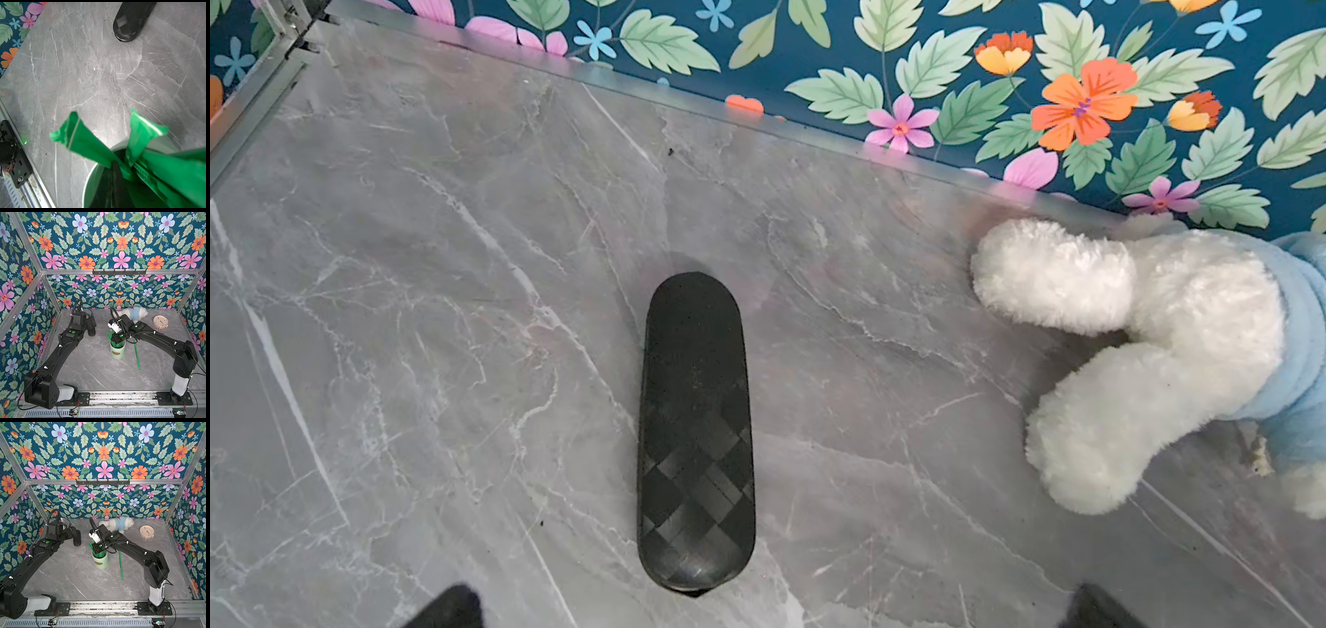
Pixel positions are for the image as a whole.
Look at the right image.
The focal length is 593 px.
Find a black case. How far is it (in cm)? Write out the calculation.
Location: (696, 434)
Endpoints: (637, 434), (751, 434)
Span in pixels = 751 - 637 = 114 px
True span: about 6.0 cm
Depth = focal length * true span / span in pixels = 593 * 6.0 / 114 = 31.2 cm
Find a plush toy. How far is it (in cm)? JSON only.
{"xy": [1230, 342], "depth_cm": 35.2}
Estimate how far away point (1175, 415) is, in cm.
34.9
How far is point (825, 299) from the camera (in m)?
0.41
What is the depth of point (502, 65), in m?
0.45
